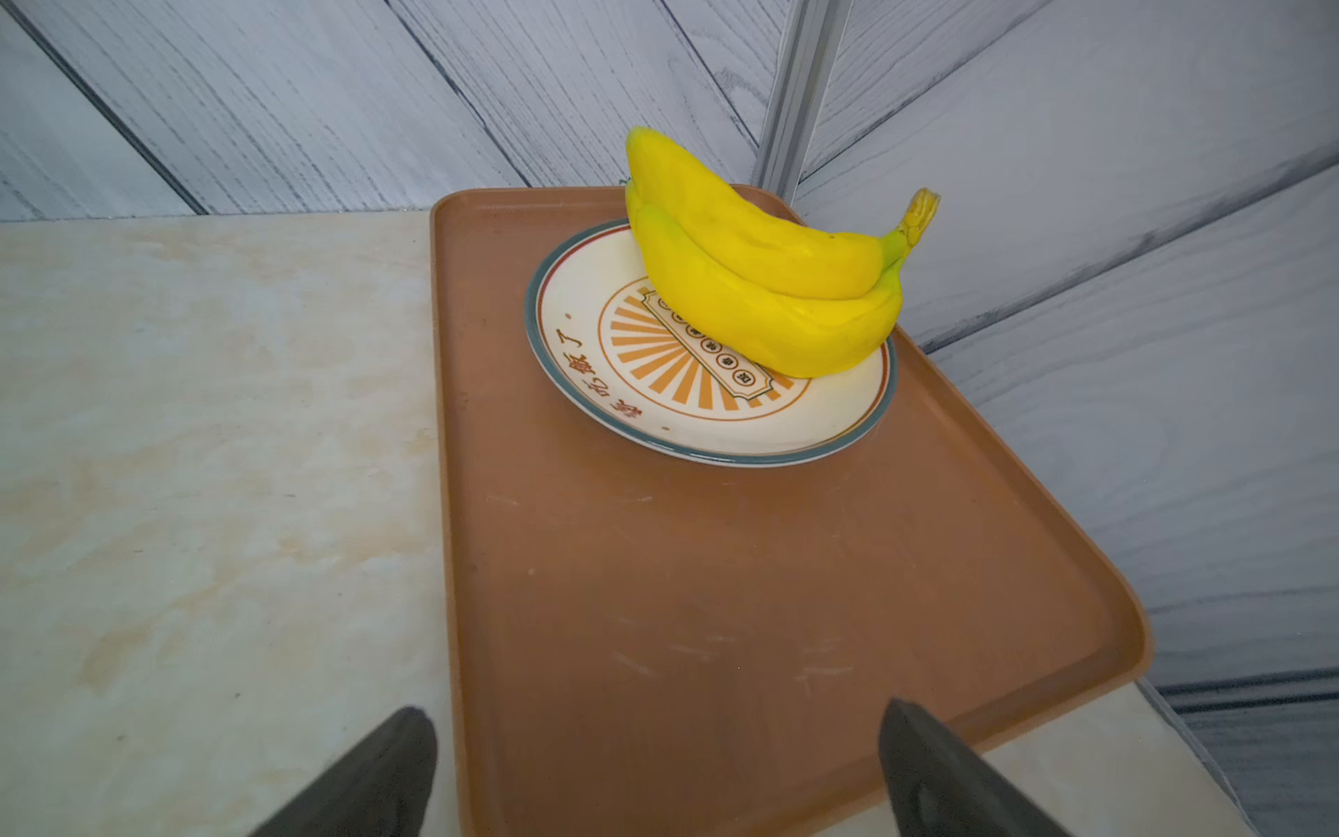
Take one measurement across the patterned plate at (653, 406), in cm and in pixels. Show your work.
Actual span ≈ 17.5 cm
Edge pixels: (530, 286), (861, 437)
Span in the image = √((861 − 530)² + (437 − 286)²) = 364 px
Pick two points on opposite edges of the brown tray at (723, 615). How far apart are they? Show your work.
Actual span ≈ 26.9 cm
Edge pixels: (444, 521), (1052, 496)
Span in the image = √((1052 − 444)² + (521 − 496)²) = 609 px
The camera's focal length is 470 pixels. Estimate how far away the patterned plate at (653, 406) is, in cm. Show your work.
Depth = focal length × actual span / span in the image = 470 × 17.5 / 364 = 22.6 cm
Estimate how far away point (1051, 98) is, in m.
0.258
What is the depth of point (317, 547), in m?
0.175
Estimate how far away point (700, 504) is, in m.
0.203
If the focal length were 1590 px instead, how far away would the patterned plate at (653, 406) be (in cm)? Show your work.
Depth = focal length × actual span / span in the image = 1590 × 17.5 / 364 = 76.4 cm
